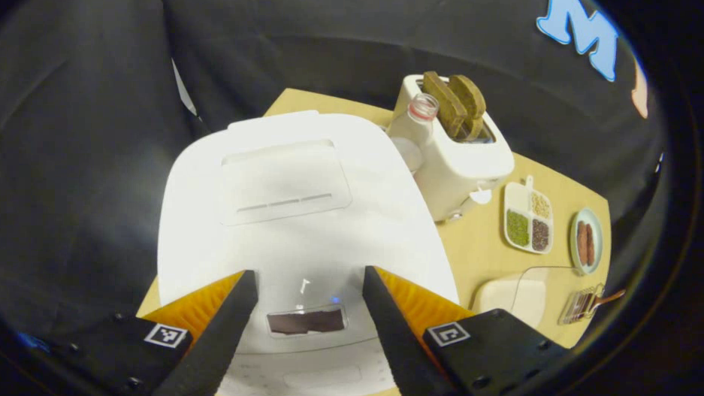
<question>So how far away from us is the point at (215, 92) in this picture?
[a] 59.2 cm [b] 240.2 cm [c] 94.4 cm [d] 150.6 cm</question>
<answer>[a]</answer>
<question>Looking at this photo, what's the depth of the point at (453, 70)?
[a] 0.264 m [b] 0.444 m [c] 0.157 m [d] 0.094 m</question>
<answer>[b]</answer>
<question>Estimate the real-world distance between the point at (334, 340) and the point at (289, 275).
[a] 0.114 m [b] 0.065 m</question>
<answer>[b]</answer>
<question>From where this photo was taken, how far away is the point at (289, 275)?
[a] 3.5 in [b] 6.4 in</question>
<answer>[b]</answer>
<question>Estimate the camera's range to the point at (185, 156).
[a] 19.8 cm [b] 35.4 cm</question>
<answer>[a]</answer>
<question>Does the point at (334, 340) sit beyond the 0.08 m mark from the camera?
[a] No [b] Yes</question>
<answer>[b]</answer>
